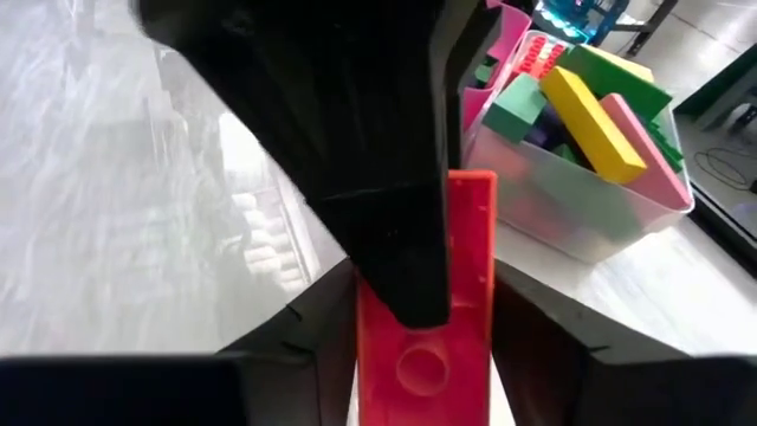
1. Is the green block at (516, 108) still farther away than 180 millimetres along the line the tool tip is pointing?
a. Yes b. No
b
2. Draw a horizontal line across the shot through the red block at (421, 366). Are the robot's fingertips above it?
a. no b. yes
b
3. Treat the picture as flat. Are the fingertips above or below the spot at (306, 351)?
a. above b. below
a
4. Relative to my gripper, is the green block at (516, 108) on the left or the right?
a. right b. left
a
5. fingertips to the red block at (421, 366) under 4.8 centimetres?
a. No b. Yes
b
